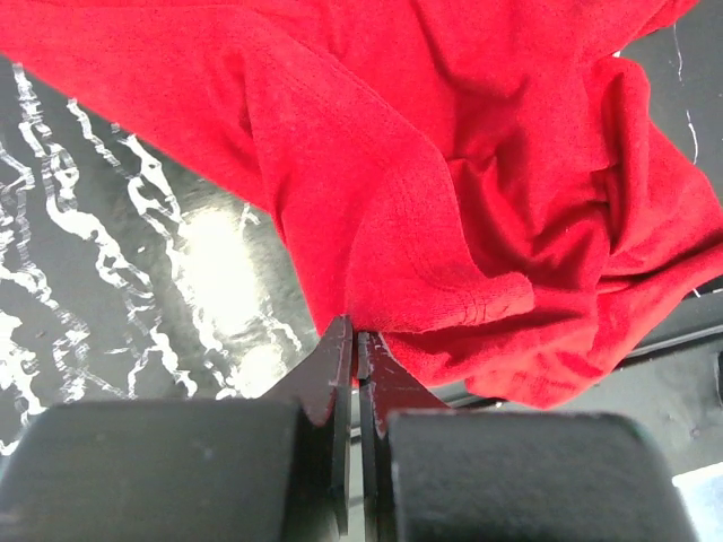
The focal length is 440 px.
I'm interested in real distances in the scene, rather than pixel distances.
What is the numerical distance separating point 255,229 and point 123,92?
113 millimetres

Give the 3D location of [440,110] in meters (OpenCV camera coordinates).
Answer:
(0.051, -0.110, 0.292)

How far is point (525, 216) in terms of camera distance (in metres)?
0.299

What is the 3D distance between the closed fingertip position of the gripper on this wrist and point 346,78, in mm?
129

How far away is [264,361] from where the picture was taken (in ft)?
1.090

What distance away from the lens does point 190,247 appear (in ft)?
1.014

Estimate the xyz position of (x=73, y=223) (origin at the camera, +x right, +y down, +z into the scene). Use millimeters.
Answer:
(-197, -36, 297)

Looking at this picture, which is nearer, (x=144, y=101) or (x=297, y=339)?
(x=144, y=101)

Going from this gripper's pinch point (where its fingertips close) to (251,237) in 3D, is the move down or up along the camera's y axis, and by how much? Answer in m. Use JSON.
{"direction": "up", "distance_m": 0.046}

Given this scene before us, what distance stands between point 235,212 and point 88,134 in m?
0.106

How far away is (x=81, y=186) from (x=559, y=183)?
0.320m

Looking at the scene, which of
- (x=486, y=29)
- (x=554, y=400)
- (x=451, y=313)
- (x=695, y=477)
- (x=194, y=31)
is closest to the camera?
(x=695, y=477)

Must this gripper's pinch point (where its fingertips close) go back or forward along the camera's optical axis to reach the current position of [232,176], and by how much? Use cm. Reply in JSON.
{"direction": "forward", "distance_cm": 12.1}

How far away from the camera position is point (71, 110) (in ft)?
0.929

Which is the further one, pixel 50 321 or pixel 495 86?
pixel 50 321

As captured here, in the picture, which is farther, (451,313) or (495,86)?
(495,86)

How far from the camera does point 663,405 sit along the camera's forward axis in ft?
1.233

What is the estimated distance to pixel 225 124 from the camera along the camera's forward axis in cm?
25.2

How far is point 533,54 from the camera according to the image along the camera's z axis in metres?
0.268

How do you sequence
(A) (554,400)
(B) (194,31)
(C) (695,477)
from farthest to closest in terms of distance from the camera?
(A) (554,400)
(B) (194,31)
(C) (695,477)

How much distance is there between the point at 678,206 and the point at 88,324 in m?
0.423

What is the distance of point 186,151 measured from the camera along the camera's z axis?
10.37 inches

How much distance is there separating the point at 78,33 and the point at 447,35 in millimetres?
210

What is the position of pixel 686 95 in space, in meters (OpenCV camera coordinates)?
(0.240, -0.134, 0.324)

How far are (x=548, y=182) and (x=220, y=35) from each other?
216 mm

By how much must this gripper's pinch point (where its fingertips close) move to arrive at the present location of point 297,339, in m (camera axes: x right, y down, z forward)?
(-0.047, 0.029, 0.182)

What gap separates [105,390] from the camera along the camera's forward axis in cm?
32.4
